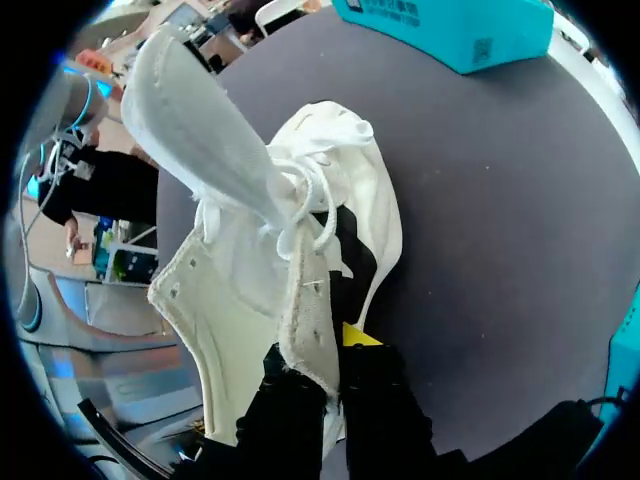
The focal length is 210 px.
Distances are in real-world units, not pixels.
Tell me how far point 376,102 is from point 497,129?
0.479 feet

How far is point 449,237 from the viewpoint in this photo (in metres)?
0.163

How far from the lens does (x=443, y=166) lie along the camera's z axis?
0.563 ft

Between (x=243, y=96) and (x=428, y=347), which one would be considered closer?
(x=428, y=347)

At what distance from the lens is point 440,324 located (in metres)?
0.156

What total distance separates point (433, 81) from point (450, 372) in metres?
0.324

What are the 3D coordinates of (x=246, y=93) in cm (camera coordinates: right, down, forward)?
(-18.1, -31.2, 32.0)

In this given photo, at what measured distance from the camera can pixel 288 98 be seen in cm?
26.5

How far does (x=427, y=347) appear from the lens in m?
0.156

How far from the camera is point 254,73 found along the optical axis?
333 millimetres

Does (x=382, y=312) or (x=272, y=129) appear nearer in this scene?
(x=382, y=312)

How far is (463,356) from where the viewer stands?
0.465 ft

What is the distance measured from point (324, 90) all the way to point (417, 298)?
289mm

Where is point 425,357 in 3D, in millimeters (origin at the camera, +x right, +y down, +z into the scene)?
(80, 99, 155)

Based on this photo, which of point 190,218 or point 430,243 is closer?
point 430,243

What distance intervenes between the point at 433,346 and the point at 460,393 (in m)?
0.063

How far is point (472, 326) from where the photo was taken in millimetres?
144

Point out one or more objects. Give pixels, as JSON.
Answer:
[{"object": "tongue", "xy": [201, 131]}]
